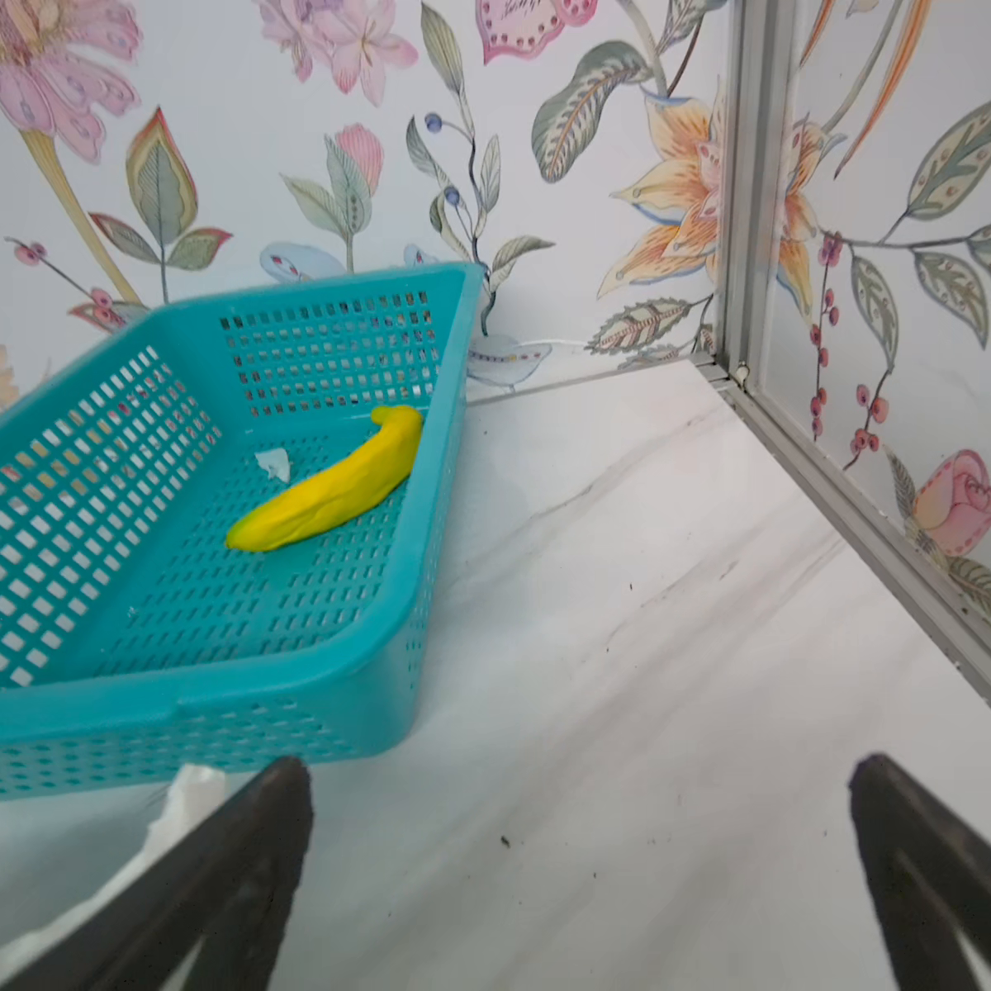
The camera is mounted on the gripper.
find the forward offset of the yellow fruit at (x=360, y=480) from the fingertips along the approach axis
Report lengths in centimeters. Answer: About 25.6 centimeters, forward only.
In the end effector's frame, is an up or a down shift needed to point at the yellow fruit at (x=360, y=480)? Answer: Move the gripper down.
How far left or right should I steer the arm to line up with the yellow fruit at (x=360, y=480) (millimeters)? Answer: About 133 millimeters left.
